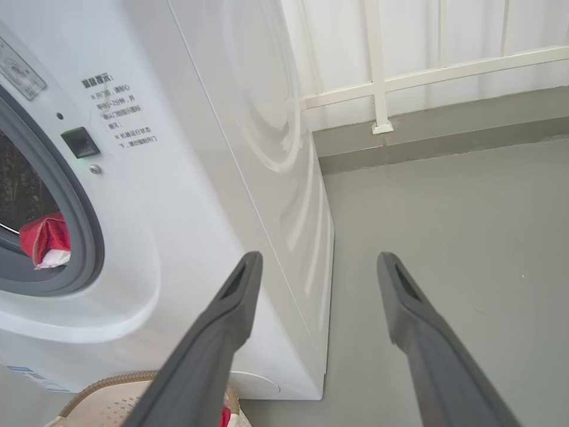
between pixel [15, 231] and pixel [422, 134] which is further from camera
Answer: Pixel [422, 134]
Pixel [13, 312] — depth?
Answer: 42.3 cm
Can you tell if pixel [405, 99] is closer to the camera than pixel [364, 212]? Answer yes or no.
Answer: No
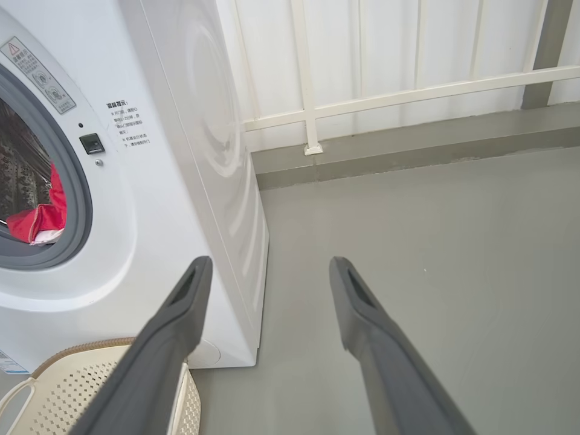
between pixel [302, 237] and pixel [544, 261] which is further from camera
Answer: Pixel [302, 237]
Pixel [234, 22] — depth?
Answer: 111.0 cm
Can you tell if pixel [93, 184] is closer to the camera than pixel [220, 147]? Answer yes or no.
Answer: Yes
